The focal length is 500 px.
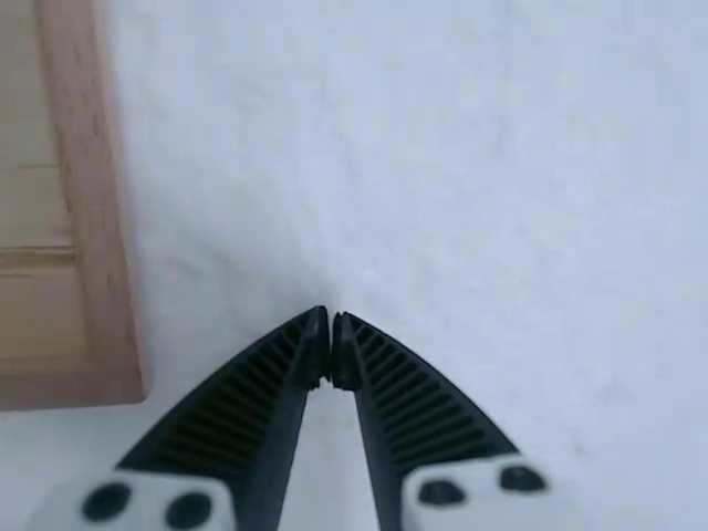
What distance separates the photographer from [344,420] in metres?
0.133

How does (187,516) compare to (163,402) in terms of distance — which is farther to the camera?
(163,402)

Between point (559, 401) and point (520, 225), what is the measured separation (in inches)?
2.01

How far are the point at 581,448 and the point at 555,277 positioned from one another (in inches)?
2.04

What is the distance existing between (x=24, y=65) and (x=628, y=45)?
0.135 m

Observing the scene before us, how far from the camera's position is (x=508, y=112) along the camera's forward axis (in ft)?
0.388

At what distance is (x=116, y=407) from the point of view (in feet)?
0.415

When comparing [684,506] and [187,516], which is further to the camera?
[684,506]

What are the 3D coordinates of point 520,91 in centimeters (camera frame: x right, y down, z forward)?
(3.6, -4.1, 11.8)

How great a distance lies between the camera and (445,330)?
129mm

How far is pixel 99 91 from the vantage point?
4.19 inches

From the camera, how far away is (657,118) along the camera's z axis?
0.401 feet

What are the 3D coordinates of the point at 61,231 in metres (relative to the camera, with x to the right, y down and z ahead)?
(-0.069, -0.008, 0.113)

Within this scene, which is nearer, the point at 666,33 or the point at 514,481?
the point at 514,481

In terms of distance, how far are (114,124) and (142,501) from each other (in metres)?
0.079

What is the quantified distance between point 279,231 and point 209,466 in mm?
56

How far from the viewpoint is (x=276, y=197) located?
11.8 cm

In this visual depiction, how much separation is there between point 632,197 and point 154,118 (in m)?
0.116

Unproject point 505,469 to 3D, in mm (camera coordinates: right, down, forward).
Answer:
(22, 32, 79)

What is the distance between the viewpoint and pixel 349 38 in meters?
0.111

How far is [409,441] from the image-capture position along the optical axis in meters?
0.087

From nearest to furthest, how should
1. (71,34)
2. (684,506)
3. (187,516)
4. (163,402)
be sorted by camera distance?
(187,516), (71,34), (163,402), (684,506)

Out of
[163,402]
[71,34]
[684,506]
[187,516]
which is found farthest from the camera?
[684,506]
